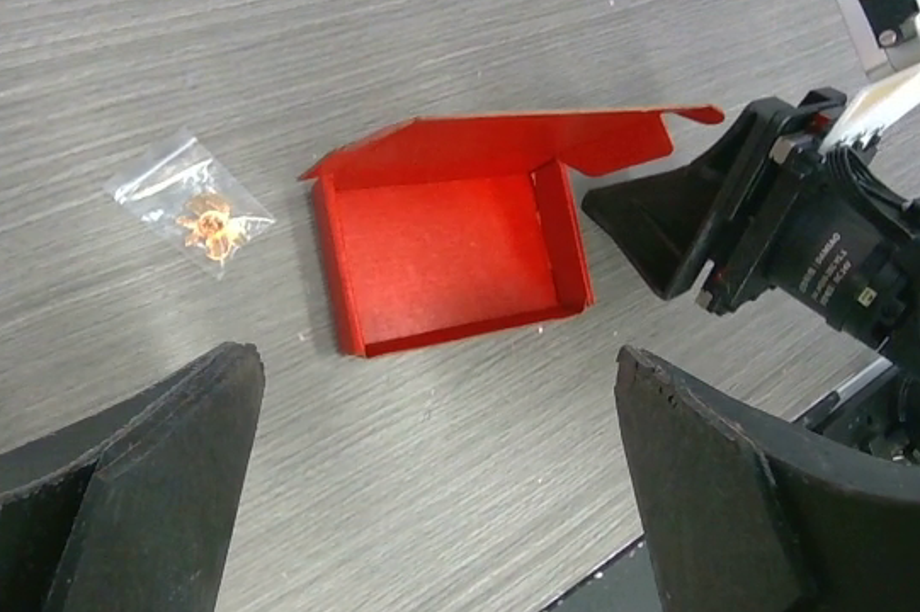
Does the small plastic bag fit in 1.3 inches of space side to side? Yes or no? no
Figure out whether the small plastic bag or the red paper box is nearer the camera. the small plastic bag
